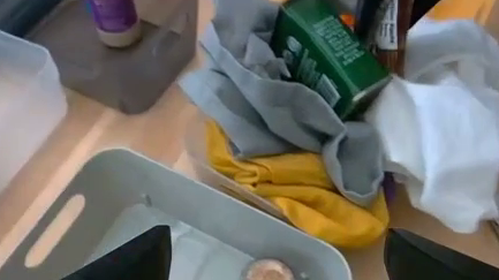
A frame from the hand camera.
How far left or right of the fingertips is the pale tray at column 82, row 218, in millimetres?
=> Maybe 125 mm left.
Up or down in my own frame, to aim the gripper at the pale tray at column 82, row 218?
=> It's down in the gripper's frame.
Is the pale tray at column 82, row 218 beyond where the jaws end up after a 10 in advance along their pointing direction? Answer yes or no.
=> No
